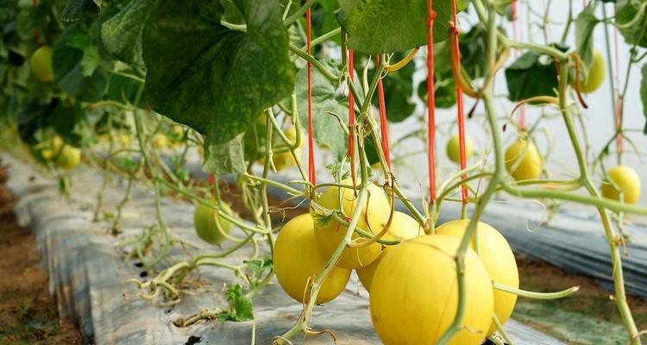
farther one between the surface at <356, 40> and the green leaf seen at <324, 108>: The green leaf seen at <324, 108>.
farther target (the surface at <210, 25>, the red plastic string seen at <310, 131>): The red plastic string seen at <310, 131>.
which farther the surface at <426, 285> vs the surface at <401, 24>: The surface at <401, 24>.
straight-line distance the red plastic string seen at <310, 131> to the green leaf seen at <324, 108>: 16 cm.
